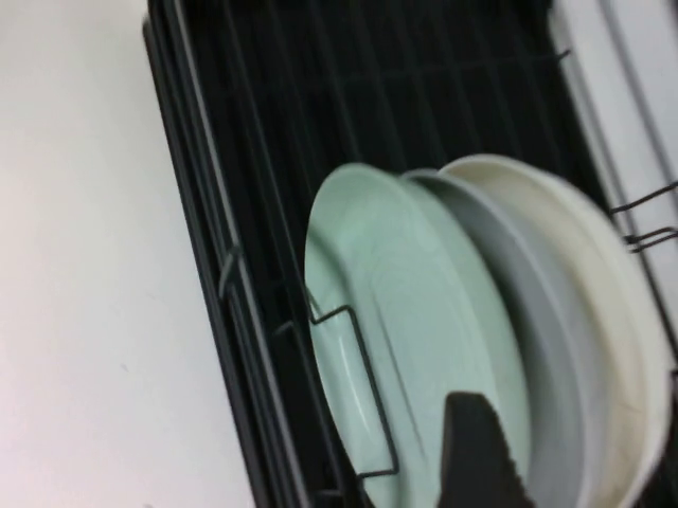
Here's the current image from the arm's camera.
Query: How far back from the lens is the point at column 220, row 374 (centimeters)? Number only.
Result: 38
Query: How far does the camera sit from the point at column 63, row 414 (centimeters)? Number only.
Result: 36
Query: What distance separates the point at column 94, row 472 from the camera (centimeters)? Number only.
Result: 35
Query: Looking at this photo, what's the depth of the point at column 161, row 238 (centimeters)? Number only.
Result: 39
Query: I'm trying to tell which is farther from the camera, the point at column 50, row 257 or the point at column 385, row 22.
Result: point at column 385, row 22
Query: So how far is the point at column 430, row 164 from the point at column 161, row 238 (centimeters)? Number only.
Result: 17
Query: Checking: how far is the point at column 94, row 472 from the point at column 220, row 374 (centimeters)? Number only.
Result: 8
